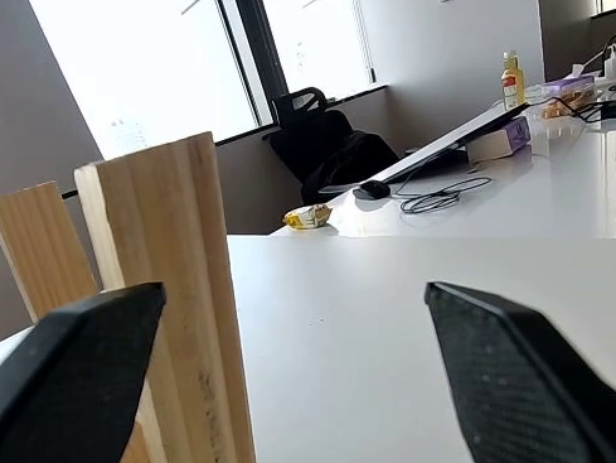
depth at the surface at x=192, y=404 ... 12.4 cm
the surface at x=498, y=207 depth estimate ... 60.5 cm
larger camera distance the surface at x=79, y=266 or the surface at x=139, y=172 ... The surface at x=79, y=266
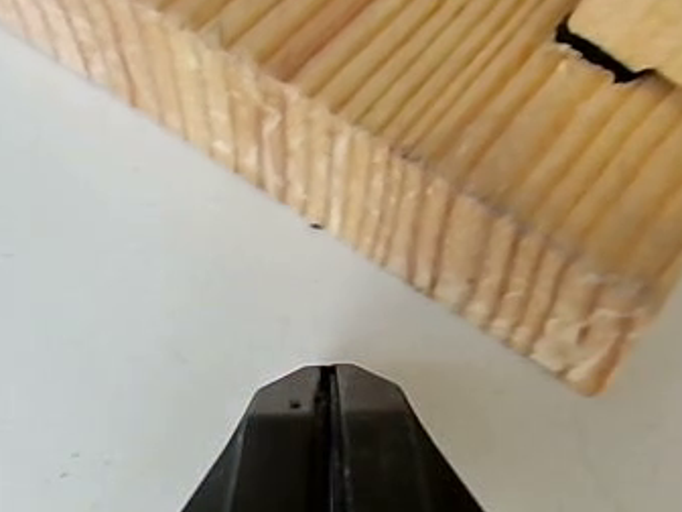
depth at the surface at x=78, y=124 ... 12.5 cm
the surface at x=5, y=504 depth estimate ... 8.7 cm
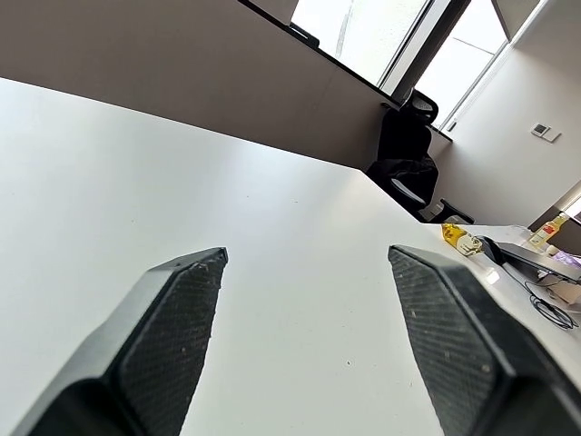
depth at the surface at x=66, y=235 ... 19.4 cm
the surface at x=355, y=298 depth estimate ... 30.2 cm
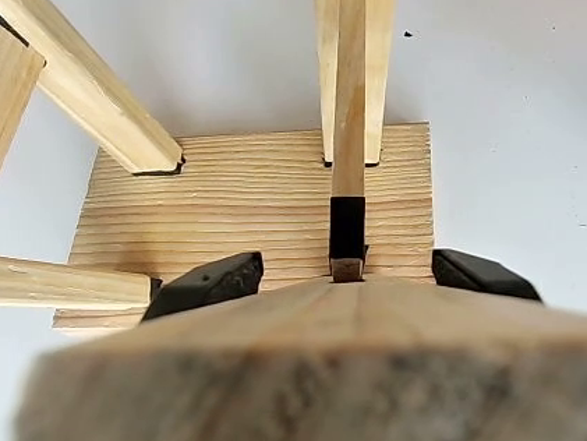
depth at the surface at x=4, y=434 ... 26.1 cm
the surface at x=271, y=320 depth estimate ... 7.0 cm
